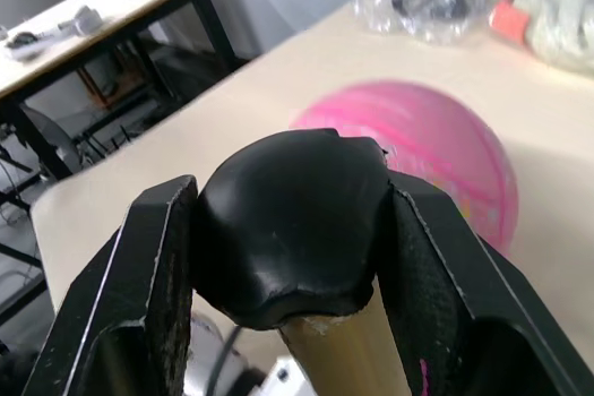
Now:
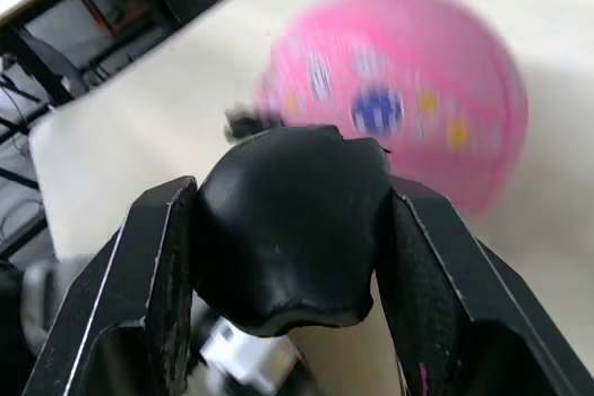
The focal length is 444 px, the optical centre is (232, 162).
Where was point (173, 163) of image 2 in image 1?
hidden
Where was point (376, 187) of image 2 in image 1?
on the gripper
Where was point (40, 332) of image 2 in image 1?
out of view
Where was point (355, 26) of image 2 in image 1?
[363, 116]
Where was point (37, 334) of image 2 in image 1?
out of view
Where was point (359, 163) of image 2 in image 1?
on the gripper
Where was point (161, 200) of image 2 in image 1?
on the gripper
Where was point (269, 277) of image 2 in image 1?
moved
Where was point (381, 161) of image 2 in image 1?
on the gripper
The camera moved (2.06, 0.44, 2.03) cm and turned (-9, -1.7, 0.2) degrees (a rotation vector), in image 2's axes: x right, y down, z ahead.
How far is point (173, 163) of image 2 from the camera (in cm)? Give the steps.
Same point in image 1: hidden, so can't triangulate
Depth by eye ≈ 50.5 cm
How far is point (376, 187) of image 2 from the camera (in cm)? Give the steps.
Same point in image 1: it moves with the camera, so can't triangulate
Depth by eye ≈ 8.5 cm
